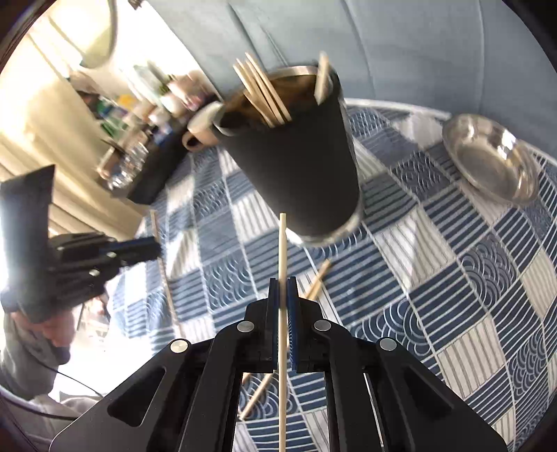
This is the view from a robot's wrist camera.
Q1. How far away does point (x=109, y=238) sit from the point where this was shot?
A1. 16.5 centimeters

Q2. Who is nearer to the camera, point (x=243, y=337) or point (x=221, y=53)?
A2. Point (x=243, y=337)

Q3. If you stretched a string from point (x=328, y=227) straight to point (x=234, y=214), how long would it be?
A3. 15.4 centimeters

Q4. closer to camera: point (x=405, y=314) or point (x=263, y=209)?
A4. Point (x=405, y=314)

